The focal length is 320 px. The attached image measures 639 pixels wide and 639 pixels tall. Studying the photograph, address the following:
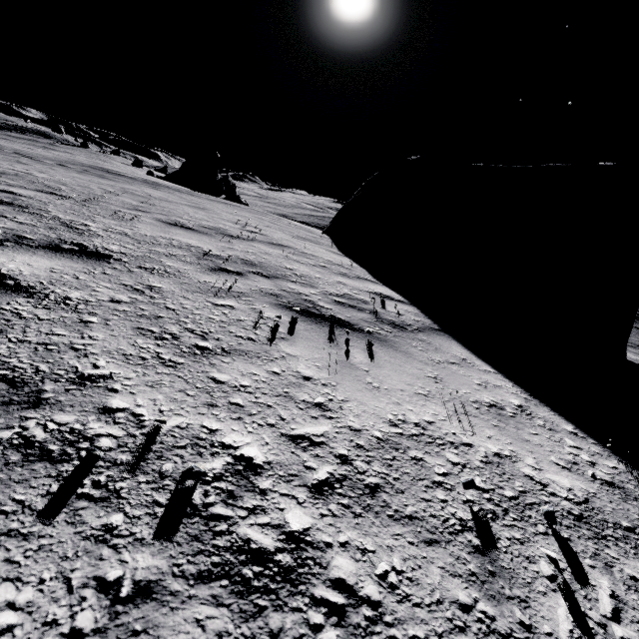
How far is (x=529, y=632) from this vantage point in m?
0.86

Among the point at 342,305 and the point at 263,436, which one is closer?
the point at 263,436

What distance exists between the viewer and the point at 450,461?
57.7 inches

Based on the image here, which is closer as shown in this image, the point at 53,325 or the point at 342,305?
the point at 53,325

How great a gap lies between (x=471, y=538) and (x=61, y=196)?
7.45 metres

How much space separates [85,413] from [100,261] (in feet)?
7.15

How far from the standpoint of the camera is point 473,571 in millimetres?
979

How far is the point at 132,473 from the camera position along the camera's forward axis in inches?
38.3

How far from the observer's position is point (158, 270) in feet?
9.92

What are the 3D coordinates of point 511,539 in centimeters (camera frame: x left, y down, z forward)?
(-68, 78, 114)

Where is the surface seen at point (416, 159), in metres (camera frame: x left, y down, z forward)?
(-4.26, -7.02, 13.99)

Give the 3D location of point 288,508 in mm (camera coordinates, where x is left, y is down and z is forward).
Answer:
(99, 595, 1005)

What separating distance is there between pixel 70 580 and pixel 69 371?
0.89 meters

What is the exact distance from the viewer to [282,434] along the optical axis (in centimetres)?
133

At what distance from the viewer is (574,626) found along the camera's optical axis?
910mm

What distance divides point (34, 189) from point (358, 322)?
641 cm

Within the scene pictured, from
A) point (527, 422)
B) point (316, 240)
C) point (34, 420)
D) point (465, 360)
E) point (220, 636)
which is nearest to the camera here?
point (220, 636)

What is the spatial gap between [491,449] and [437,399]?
0.44m

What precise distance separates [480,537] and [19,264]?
124 inches

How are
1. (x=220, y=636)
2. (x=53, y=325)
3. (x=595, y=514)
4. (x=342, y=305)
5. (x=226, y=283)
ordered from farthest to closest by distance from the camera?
(x=342, y=305) > (x=226, y=283) > (x=53, y=325) > (x=595, y=514) > (x=220, y=636)

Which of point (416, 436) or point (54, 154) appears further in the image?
point (54, 154)

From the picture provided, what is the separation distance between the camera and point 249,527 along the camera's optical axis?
2.99 feet

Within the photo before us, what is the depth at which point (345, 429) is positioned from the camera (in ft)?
4.85
